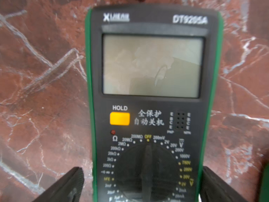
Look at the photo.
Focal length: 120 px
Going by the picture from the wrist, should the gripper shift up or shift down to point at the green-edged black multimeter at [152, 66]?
Up.
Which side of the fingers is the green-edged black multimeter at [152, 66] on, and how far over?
0.3 inches right.
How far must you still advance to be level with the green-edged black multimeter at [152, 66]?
0.6 inches.
